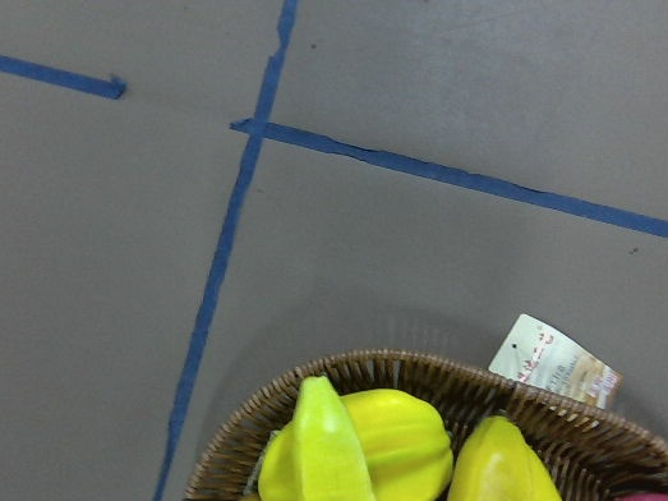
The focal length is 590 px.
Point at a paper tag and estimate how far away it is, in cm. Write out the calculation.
Pixel: (537, 357)
Edge pixels: (505, 341), (615, 390)
Apparent span = √((615 - 505)² + (390 - 341)²) = 120 px
Physical span ≈ 7.3 cm
Distance = focal length · physical span / apparent span = 590 · 7.3 / 120 = 35.9 cm
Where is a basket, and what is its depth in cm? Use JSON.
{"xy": [599, 456], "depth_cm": 34.0}
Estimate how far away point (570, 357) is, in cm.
35.4
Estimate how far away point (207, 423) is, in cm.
36.6
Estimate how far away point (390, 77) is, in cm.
36.5
